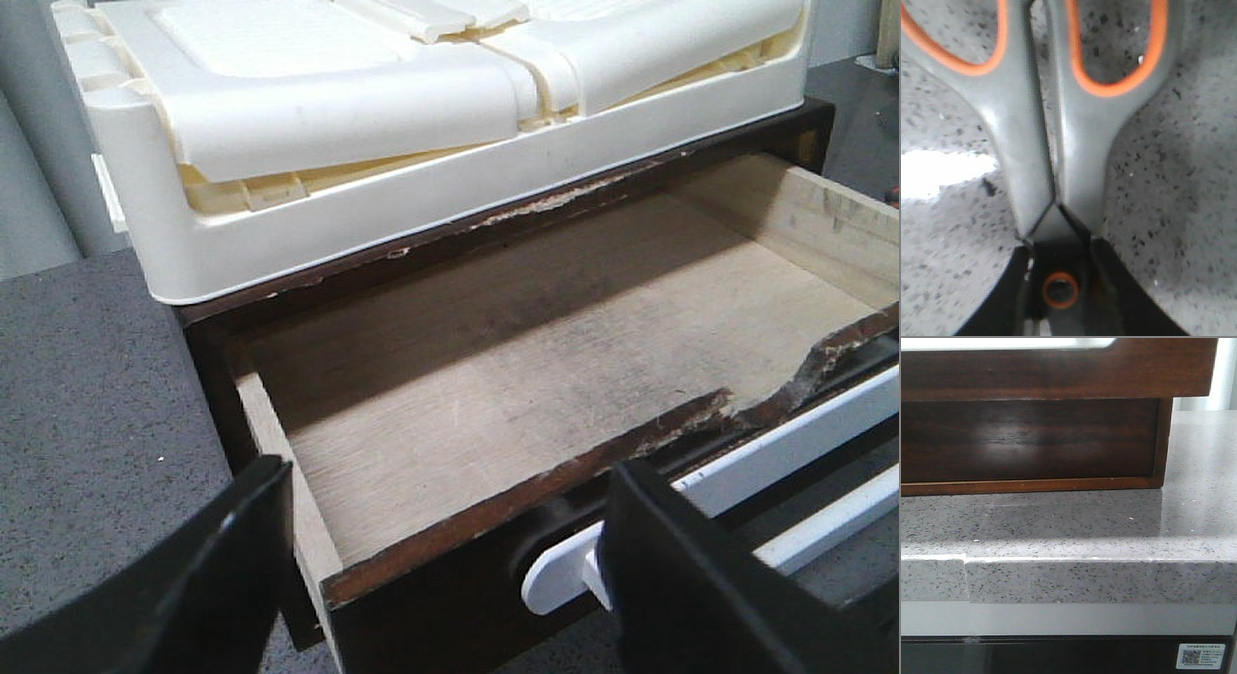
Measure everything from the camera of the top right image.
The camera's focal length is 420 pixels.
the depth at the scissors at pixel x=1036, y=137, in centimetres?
10.8

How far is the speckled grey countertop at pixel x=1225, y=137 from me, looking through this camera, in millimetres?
153

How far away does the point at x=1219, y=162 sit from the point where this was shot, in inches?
6.1

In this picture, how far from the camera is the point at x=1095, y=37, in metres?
0.144

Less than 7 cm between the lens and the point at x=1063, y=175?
No

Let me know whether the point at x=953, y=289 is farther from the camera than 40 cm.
No

